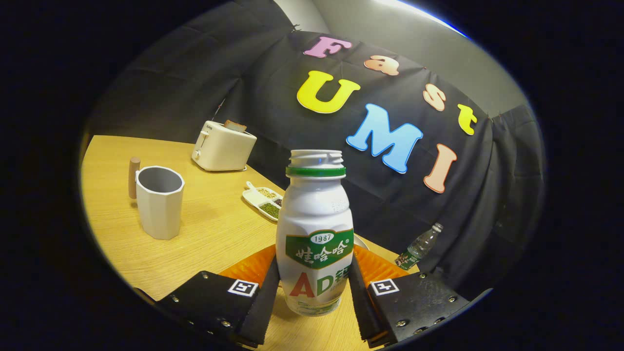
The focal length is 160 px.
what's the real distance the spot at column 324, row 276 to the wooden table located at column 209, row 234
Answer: 23.7 cm
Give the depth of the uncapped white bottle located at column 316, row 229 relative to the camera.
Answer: 8.6 cm
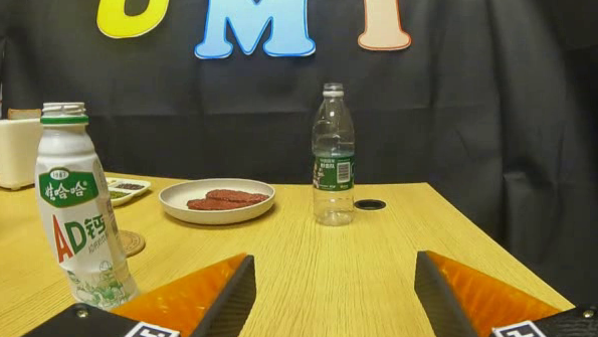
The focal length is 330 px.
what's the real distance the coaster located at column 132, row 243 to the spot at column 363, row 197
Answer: 40.5 cm
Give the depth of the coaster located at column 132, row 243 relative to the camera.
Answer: 37.3 cm
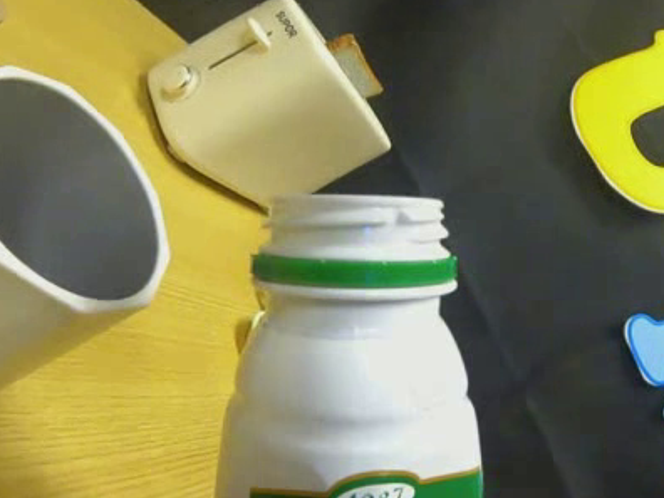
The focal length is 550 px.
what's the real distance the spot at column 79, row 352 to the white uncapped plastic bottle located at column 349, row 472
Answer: 20.3 cm
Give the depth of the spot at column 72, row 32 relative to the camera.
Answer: 41.5 cm
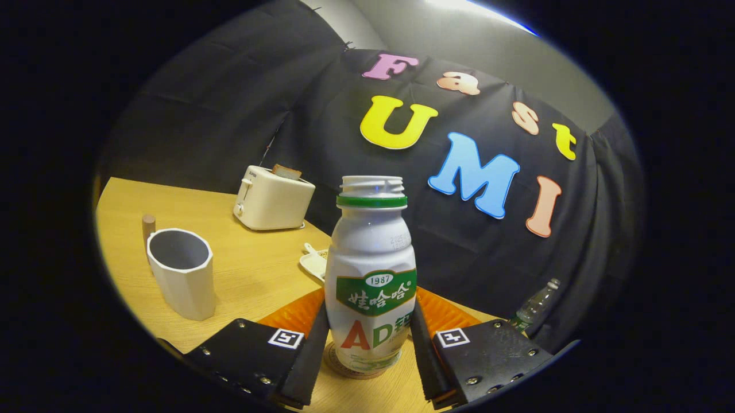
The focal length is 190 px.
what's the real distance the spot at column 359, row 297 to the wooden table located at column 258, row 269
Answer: 29.2 cm
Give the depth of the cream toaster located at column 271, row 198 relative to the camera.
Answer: 41.9 cm
